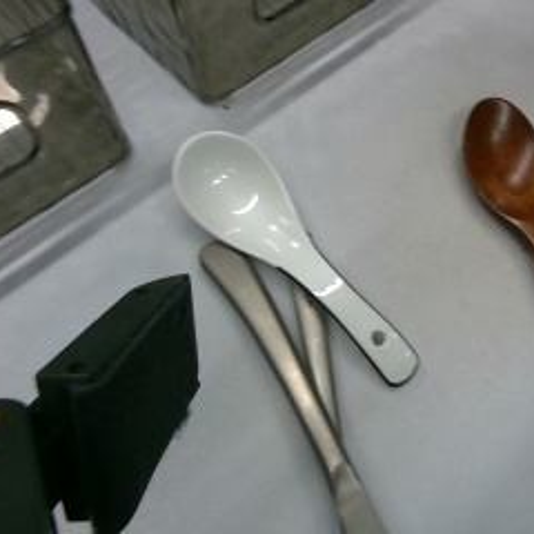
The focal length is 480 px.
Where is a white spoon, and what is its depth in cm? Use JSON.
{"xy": [228, 183], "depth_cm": 21.1}
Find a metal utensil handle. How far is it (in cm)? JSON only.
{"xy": [232, 272], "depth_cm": 20.3}
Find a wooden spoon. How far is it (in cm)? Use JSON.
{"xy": [503, 150], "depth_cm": 22.2}
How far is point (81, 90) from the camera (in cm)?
18.3
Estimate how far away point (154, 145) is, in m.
0.233
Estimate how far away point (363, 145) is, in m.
0.241
